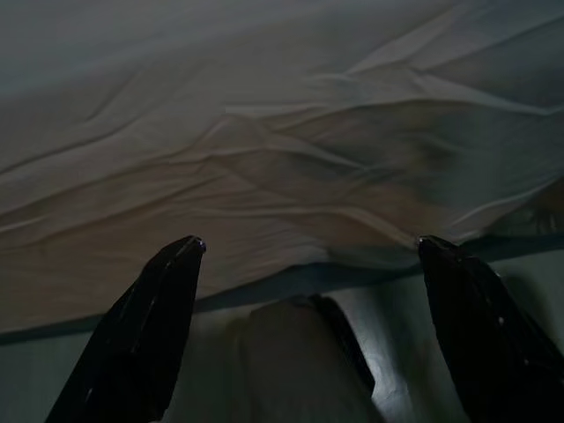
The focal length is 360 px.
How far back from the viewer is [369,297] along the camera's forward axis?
0.497m

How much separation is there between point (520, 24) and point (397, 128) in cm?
5.5

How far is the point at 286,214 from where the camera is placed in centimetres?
21.8

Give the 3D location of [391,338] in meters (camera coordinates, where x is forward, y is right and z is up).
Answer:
(0.477, 0.144, -0.174)

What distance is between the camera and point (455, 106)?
0.150 metres

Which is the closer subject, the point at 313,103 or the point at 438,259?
the point at 438,259

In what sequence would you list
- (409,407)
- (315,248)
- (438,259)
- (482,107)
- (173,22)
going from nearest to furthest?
(438,259)
(173,22)
(482,107)
(315,248)
(409,407)

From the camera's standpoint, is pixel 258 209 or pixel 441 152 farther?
pixel 258 209

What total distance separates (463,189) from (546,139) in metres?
0.045

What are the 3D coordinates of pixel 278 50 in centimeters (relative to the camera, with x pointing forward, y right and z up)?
(12.8, -0.2, 5.7)

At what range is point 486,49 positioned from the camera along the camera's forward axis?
13.1 cm

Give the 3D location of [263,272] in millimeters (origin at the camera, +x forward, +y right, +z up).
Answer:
(293, -17, -52)

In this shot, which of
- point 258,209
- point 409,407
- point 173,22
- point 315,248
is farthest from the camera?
point 409,407

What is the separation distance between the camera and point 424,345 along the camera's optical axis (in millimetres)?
472

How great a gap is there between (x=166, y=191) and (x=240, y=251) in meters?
0.091

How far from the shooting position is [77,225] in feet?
0.631

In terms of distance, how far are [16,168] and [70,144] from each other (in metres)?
0.029

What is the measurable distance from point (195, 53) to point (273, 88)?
0.031 meters

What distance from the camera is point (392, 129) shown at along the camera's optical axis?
0.523 ft

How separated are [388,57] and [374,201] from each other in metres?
0.097

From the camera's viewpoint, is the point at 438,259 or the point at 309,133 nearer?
the point at 438,259

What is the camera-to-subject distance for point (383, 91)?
0.140 metres

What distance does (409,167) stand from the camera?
184 mm
